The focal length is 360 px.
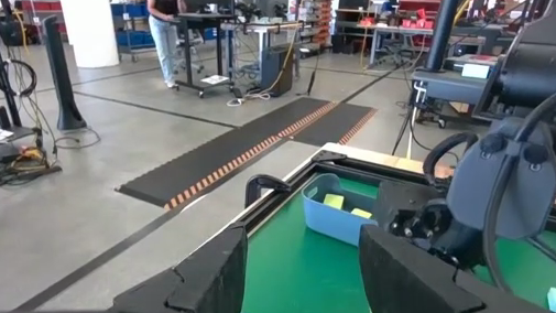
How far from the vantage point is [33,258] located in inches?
66.71

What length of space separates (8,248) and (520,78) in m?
2.213

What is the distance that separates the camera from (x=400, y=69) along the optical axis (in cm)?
594.9

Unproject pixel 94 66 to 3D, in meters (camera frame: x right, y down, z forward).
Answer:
(-2.866, -1.393, 5.547)

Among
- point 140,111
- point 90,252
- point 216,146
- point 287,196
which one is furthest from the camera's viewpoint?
point 140,111

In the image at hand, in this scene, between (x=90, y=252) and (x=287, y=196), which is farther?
(x=90, y=252)

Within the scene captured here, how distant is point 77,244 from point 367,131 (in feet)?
8.330

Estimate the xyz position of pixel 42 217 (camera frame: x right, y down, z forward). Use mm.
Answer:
(-1372, 355, 2015)

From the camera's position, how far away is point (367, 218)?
489 millimetres

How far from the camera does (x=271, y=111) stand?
3.881 m

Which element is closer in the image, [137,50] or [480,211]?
[480,211]

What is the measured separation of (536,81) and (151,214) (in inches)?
81.60

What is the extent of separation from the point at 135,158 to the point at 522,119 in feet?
9.336

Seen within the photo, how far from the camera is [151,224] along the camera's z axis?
1974 mm

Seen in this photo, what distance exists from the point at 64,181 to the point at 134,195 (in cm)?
59.2

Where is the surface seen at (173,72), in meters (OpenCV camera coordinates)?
(-1.329, -1.062, 4.550)

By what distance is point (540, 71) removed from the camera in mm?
262

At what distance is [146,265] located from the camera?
1664 millimetres

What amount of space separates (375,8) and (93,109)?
4.538 meters

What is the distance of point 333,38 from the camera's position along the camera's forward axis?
6.389 metres

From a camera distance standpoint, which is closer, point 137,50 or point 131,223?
point 131,223

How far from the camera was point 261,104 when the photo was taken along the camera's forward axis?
413.0 cm

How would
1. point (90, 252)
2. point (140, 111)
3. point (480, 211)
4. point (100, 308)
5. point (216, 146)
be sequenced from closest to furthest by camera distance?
point (480, 211) < point (100, 308) < point (90, 252) < point (216, 146) < point (140, 111)
